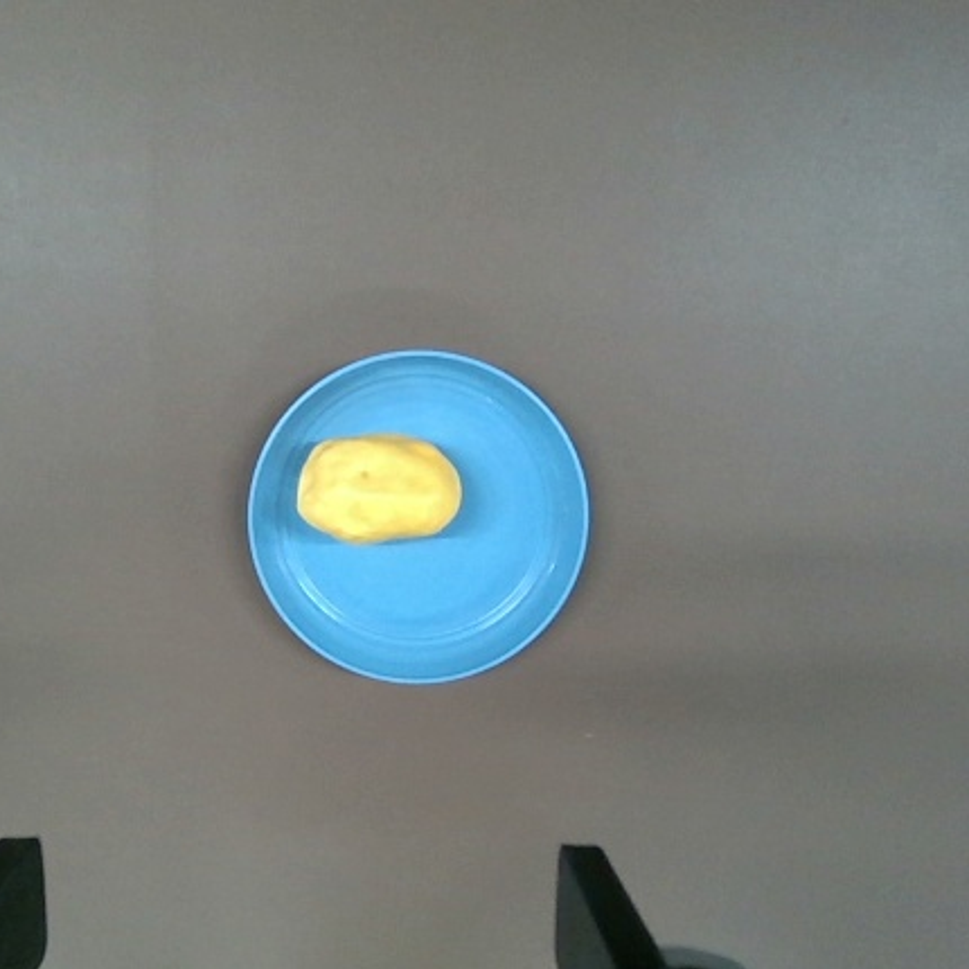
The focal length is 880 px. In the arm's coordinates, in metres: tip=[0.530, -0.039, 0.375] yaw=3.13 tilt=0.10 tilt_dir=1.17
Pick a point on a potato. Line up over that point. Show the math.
Potato: pixel (377, 487)
Where the gripper would land: (362, 531)
Gap right in the picture ≈ 0.009 m
Gap up in the picture ≈ 0.024 m
Picture right, in the arm's axes = (cos(yaw), sin(yaw)) = (cos(3.13), sin(3.13)) = (-1.000, 0.012)
Picture up, in the arm's axes = (-sin(yaw), cos(yaw)) = (-0.012, -1.000)
Move = gap right × picture right + gap up × picture up = 0.009 × (-1.000, 0.012) + 0.024 × (-0.012, -1.000) = (-0.009, -0.024) m
Goal = tip + move = (0.530, -0.039) + (-0.009, -0.024) = (0.521, -0.063) m
Length of the move = √((-0.009)² + (-0.024)²) = 0.026 m
Already lined up (within 0.02 m)? 0.026 ≥ 0.02, so no
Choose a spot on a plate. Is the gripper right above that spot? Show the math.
Plate: pixel (496, 587)
Where the gripper would land: (362, 531)
Gap right in the picture ≈ 0.081 m
Gap up in the picture ≈ -0.046 m
Picture right, in the arm's axes = (cos(yaw), sin(yaw)) = (cos(3.13), sin(3.13)) = (-1.000, 0.012)
Picture up, in the arm's axes = (-sin(yaw), cos(yaw)) = (-0.012, -1.000)
Move = gap right × picture right + gap up × picture up = 0.081 × (-1.000, 0.012) + (-0.046) × (-0.012, -1.000) = (-0.080, 0.047) m
Goal = tip + move = (0.530, -0.039) + (-0.080, 0.047) = (0.450, 0.008) m
Length of the move = √((-0.080)² + 0.047²) = 0.093 m
Lined up (within 0.02 m)? 0.093 ≥ 0.02, so no
